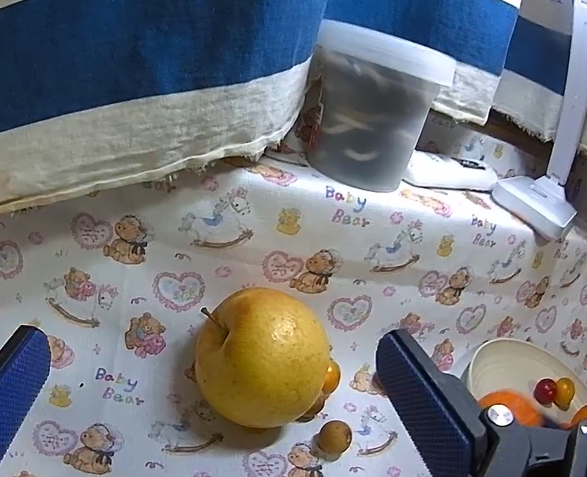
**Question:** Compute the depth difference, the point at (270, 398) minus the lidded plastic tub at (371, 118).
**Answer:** roughly -44 mm

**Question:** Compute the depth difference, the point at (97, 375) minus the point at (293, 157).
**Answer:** roughly -58 mm

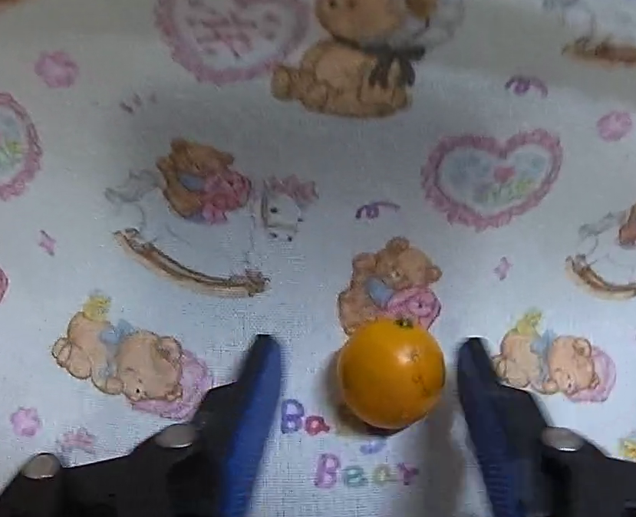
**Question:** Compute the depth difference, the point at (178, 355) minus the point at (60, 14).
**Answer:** roughly 55 mm

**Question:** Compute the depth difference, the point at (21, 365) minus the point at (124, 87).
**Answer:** roughly 31 mm

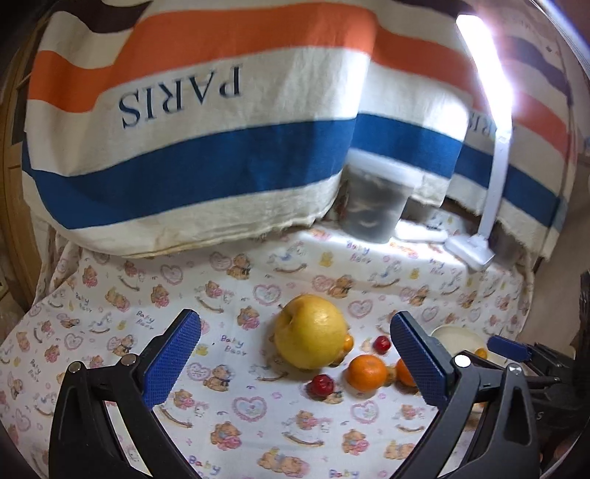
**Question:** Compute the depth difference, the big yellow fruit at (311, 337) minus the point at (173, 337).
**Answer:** roughly 138 mm

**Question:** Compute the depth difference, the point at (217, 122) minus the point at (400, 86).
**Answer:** roughly -60 mm

